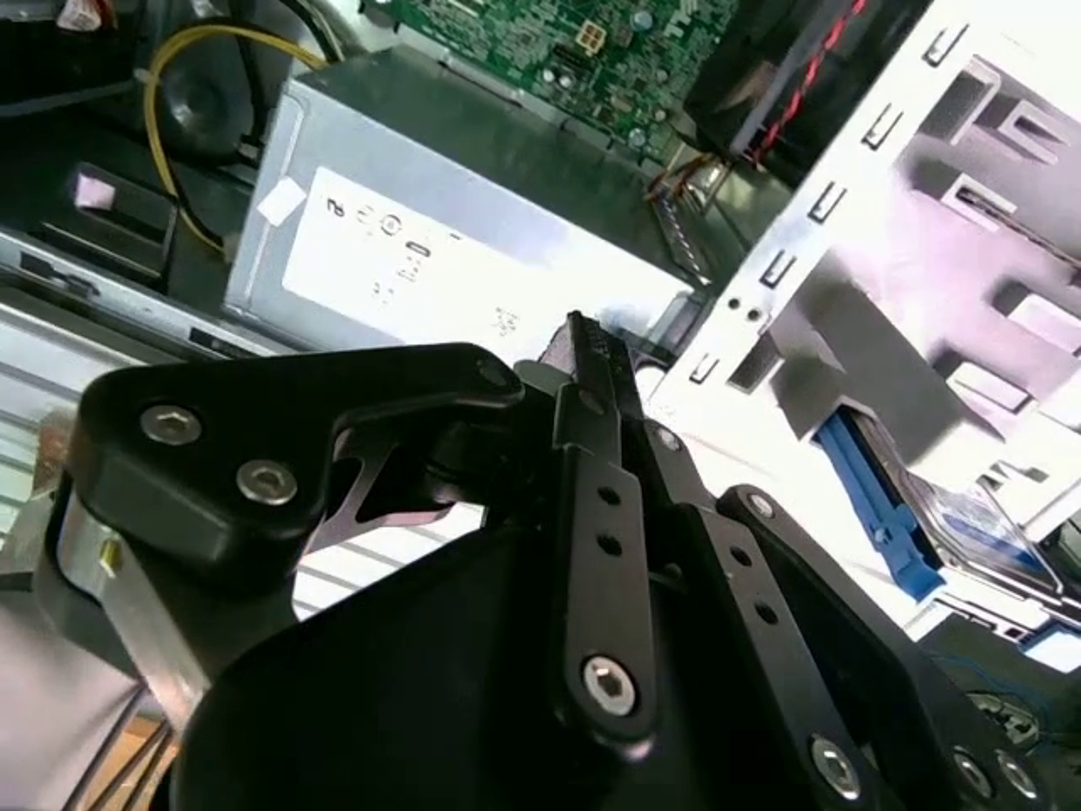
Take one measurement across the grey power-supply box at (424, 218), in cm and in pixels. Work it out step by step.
True size ≈ 13.8 cm
Edges: (261, 172), (700, 296)
Size in the image = √((700 − 261)² + (296 − 172)²) = 456 px
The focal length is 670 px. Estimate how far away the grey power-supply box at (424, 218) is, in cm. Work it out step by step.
Depth = focal length × true size / size in the image = 670 × 13.8 / 456 = 20.3 cm
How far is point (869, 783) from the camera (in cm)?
6.4
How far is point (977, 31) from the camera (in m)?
0.157
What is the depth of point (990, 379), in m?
0.381
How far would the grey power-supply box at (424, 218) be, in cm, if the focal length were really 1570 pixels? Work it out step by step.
Depth = focal length × true size / size in the image = 1570 × 13.8 / 456 = 47.5 cm
